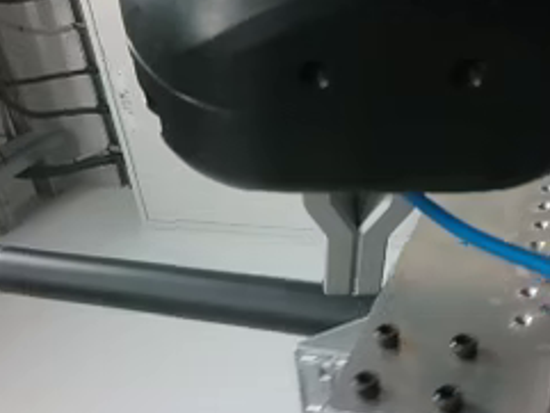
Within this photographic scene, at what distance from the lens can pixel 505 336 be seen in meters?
0.267

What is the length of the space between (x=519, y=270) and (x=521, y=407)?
0.089m

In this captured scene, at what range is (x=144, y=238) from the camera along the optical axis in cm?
182.2

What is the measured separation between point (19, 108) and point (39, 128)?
0.097 metres

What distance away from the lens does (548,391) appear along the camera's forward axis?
0.774 ft

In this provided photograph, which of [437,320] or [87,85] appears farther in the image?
[87,85]

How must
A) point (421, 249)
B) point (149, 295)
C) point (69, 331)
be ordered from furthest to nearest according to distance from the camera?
point (69, 331)
point (149, 295)
point (421, 249)

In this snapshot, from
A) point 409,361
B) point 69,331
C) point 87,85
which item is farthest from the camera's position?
point 87,85

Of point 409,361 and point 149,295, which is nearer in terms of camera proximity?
point 409,361

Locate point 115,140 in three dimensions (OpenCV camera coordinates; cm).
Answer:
(-46.5, -19.2, 205.7)

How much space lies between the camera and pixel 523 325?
0.273m

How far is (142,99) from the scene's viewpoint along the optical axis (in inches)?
66.82

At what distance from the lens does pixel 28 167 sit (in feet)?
6.723

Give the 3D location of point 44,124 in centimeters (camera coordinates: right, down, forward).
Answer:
(-67.4, -23.9, 208.1)

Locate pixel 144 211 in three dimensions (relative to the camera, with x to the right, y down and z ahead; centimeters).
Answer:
(-34.7, 1.3, 186.9)

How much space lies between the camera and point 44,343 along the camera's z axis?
59.19 inches

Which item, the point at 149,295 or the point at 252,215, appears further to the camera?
the point at 252,215

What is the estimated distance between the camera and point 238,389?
1286 mm

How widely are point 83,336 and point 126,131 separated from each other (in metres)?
0.538

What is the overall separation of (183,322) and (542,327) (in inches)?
50.37

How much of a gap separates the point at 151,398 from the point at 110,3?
879mm

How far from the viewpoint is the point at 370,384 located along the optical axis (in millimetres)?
246

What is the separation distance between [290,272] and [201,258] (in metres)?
0.244
